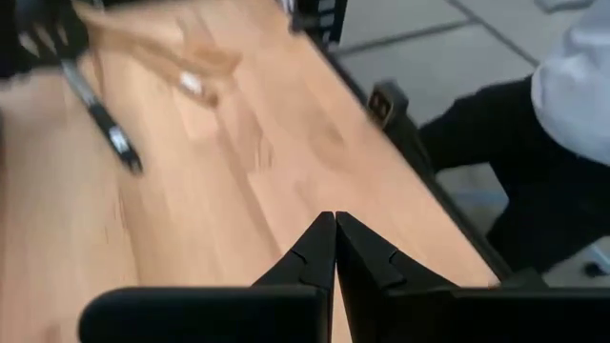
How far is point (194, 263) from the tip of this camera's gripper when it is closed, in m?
0.252

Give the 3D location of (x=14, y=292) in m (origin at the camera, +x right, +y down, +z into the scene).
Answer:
(-0.276, 0.112, 0.289)

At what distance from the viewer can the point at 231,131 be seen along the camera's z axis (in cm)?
41.4

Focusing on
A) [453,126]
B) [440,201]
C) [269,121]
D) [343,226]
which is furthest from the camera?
[453,126]

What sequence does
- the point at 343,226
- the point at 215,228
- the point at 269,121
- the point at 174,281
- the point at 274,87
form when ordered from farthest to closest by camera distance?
1. the point at 274,87
2. the point at 269,121
3. the point at 215,228
4. the point at 174,281
5. the point at 343,226

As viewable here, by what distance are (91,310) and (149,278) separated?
1.025 feet

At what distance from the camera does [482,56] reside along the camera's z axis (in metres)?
1.957

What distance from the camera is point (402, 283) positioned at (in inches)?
2.33

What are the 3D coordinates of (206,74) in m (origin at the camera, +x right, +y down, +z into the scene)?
(-0.156, -0.153, 0.472)

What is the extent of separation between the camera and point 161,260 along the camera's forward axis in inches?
12.39

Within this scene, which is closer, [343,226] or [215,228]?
[343,226]

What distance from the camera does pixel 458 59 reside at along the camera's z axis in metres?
1.919

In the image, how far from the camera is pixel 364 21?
2.094 meters

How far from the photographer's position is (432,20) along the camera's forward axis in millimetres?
2158

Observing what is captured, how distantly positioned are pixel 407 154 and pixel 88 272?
1.268ft

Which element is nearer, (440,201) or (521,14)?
(440,201)

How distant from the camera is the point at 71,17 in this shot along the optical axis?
0.496 m

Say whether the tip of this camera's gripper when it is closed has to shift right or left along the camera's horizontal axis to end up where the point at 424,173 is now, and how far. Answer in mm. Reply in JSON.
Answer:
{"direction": "right", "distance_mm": 140}

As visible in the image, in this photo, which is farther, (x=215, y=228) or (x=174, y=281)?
(x=215, y=228)

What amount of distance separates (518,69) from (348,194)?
6.923ft

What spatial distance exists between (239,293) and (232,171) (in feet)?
1.169

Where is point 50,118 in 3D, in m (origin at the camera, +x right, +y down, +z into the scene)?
(-0.341, -0.074, 0.406)

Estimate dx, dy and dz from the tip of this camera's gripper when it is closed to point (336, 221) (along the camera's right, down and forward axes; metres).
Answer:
(-0.001, -0.004, -0.014)

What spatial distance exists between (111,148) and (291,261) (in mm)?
404

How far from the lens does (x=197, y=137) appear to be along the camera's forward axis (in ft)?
1.327

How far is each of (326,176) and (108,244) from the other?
25.1 centimetres

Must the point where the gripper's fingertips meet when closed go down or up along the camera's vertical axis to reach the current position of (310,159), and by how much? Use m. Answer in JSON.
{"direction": "up", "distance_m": 0.038}
